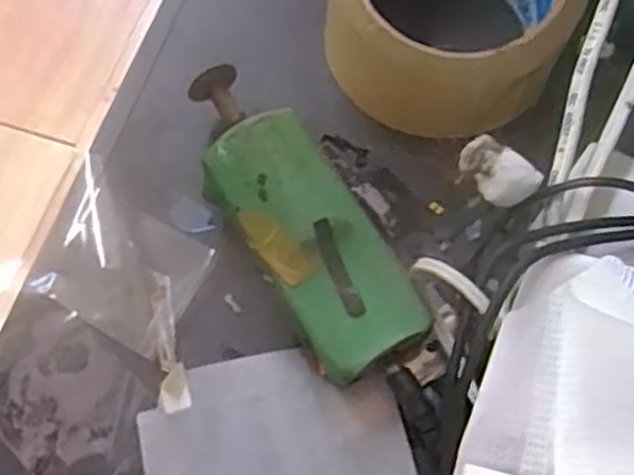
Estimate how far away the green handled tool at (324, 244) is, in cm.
30.5
